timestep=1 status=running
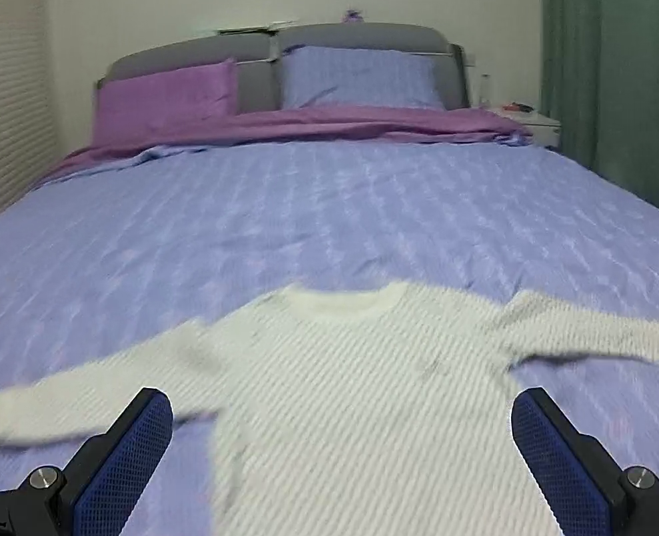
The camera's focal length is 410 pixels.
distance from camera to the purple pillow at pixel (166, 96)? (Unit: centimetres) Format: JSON {"answer_cm": 162.3}
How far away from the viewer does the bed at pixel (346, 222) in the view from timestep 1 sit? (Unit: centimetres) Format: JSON {"answer_cm": 61.5}
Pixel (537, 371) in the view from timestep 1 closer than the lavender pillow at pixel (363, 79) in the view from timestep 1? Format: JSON {"answer": true}
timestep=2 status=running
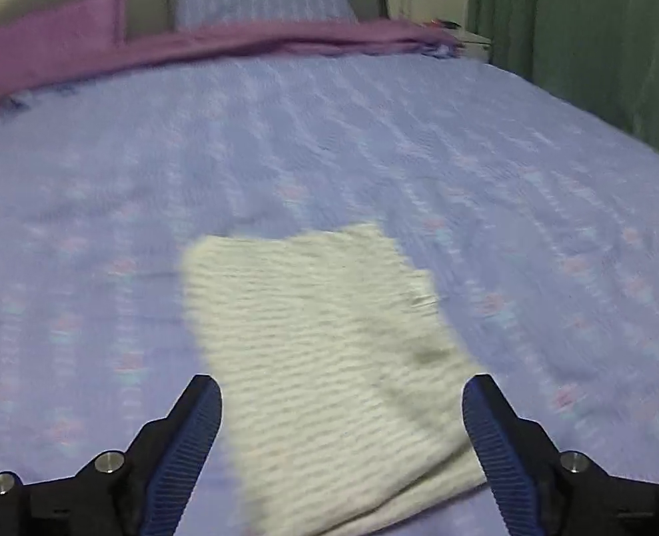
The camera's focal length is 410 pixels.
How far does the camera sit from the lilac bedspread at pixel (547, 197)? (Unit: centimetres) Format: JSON {"answer_cm": 37.3}
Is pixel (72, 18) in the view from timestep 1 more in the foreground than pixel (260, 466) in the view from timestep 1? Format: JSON {"answer": false}
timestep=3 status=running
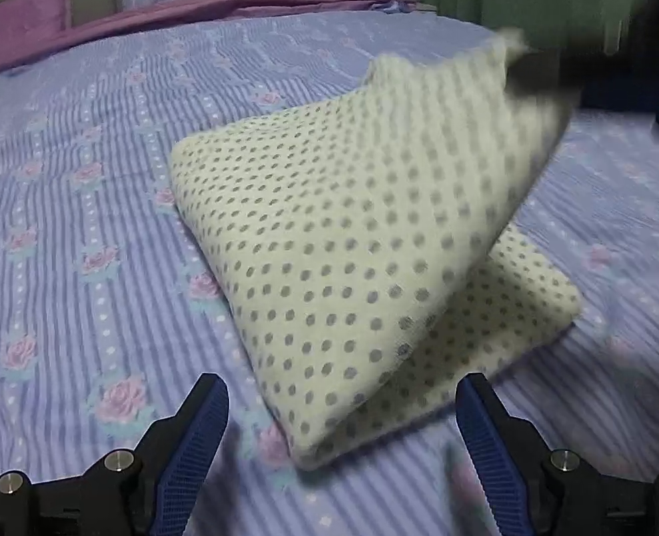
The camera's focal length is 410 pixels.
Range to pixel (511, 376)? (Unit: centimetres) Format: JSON {"answer_cm": 15.2}
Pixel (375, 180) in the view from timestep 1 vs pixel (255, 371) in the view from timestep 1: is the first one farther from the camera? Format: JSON {"answer": true}
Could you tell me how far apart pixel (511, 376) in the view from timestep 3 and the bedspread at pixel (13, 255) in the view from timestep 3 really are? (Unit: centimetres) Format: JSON {"answer_cm": 26.3}
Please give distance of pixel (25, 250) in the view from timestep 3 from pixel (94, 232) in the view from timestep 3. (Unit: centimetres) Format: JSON {"answer_cm": 4.8}
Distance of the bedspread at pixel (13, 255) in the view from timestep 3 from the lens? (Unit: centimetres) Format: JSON {"answer_cm": 18.4}
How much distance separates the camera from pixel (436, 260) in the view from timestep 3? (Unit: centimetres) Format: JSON {"answer_cm": 10.8}
